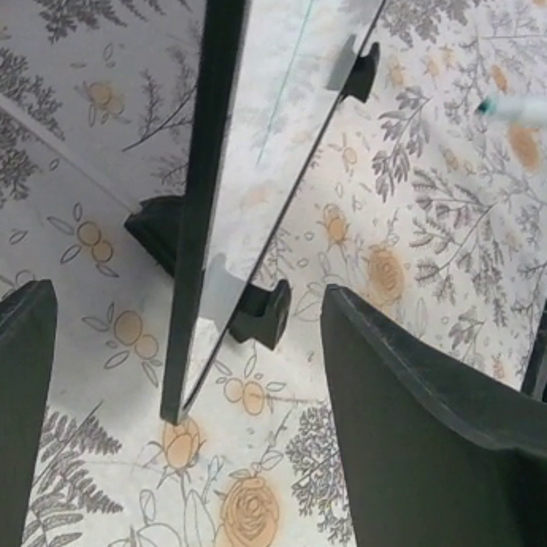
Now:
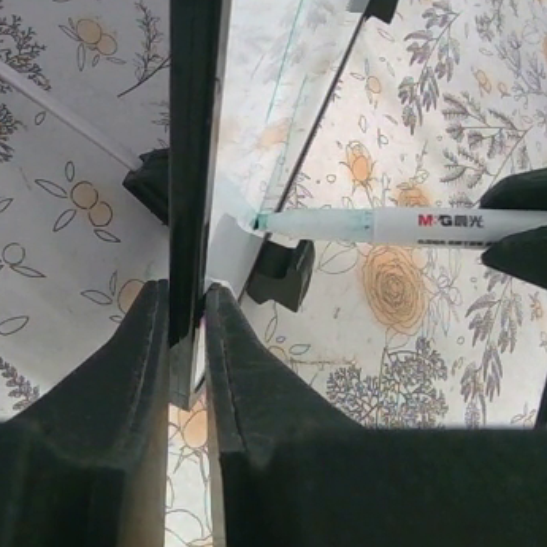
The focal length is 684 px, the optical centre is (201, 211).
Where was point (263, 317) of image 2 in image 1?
[245, 355]
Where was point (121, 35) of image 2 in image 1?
[127, 98]
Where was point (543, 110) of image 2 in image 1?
[506, 189]
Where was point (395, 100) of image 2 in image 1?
[369, 171]
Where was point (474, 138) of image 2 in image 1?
[442, 210]
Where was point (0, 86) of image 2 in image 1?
[22, 134]
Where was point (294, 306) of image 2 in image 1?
[271, 346]
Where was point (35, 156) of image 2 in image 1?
[48, 196]
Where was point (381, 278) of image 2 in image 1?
hidden
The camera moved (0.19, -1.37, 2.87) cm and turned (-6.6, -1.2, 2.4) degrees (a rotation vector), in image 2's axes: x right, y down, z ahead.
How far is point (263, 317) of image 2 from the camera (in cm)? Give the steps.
In image 1: (245, 355)
Lens distortion: small
Corrected for the turn = (245, 355) rotated by (6.6, 1.2, -2.4) degrees = (263, 272)
Parallax in y = 272 - 317 = -45 px
Pixels from centre = 272 - 211 = 61 px
Depth = (focal length * move down - pixels from centre * move ahead) / parallax = (684 * (-1.37) - 61 * 2.87) / (-45) = (-937.08 - 175.07) / (-45) = -1112.15 / (-45) = 24.7 cm
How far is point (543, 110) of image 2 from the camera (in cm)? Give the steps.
In image 1: (506, 189)
Lens distortion: small
Corrected for the turn = (506, 189) rotated by (6.6, 1.2, -2.4) degrees = (524, 95)
Parallax in x = 524 - 543 = -19 px
Pixels from centre = 524 - 201 = 323 px
Depth = (focal length * move right - pixels from centre * move ahead) / parallax = (684 * 0.19 - 323 * 2.87) / (-19) = (129.96 - 927.01) / (-19) = -797.05 / (-19) = 41.9 cm
